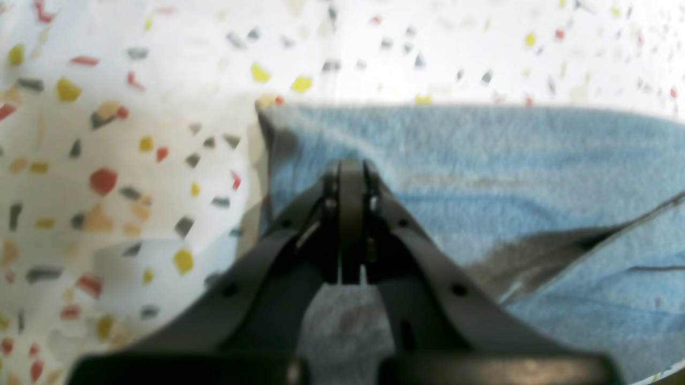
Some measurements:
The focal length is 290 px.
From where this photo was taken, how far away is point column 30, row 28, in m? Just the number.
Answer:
0.146
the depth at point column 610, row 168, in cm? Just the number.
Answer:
22.1
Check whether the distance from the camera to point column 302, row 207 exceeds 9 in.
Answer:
No.
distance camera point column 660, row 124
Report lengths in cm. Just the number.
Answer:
23.0
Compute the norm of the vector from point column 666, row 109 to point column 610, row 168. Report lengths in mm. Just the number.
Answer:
84
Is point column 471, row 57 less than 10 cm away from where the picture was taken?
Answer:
No.
